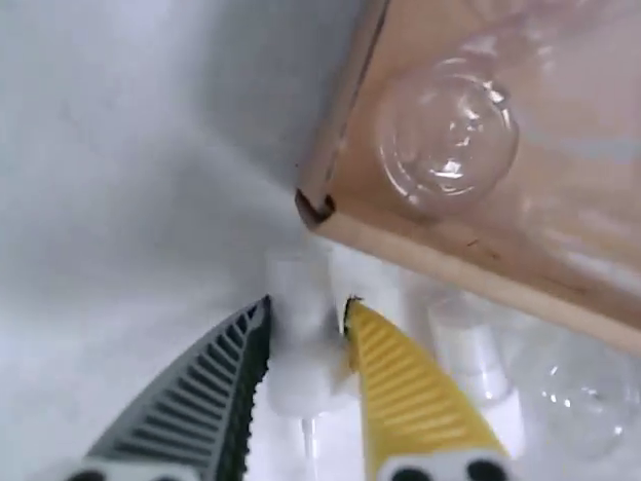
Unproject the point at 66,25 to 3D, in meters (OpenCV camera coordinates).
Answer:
(-0.062, -0.053, 0.114)

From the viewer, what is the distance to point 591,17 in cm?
12.6

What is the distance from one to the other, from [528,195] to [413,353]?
0.060 m

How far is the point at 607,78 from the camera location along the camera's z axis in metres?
0.131

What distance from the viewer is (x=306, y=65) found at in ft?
0.398

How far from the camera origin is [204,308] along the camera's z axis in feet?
0.421

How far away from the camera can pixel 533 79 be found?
0.128m

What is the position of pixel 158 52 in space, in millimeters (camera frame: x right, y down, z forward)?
(-41, -47, 117)

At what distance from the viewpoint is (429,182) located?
0.423ft

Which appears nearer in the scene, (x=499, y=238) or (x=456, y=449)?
(x=456, y=449)

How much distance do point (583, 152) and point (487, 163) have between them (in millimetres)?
29

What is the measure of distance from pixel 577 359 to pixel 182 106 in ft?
0.450

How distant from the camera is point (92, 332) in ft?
0.414

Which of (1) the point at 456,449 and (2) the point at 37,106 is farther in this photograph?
(2) the point at 37,106

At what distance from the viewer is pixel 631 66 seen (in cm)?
13.1

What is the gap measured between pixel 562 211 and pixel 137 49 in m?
0.124

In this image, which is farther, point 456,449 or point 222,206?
point 222,206
